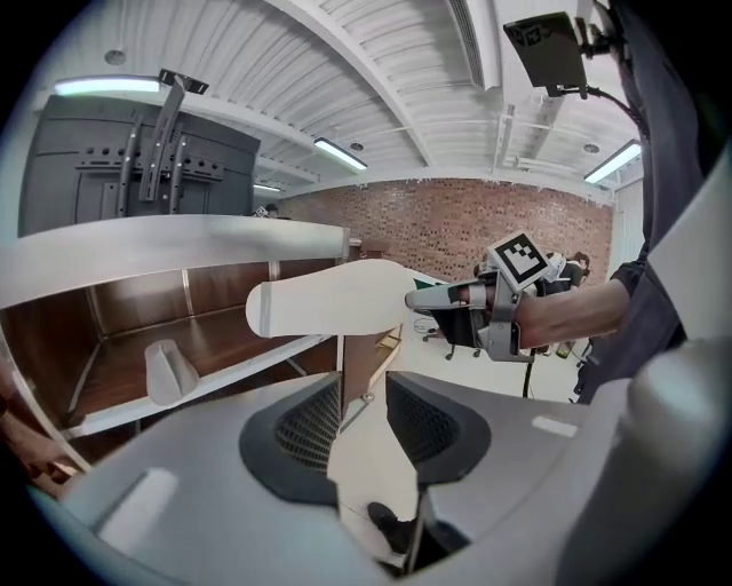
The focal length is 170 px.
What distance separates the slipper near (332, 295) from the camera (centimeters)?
25
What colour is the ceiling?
White
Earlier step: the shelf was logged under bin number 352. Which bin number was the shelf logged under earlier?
The shelf was logged under bin number 352.
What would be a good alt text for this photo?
A fisheye view of a gloved, gripper-like device with a square marker holding a pale, flat, sole-shaped item beside an open shelf.
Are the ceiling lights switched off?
No, the ceiling lights are glowing.
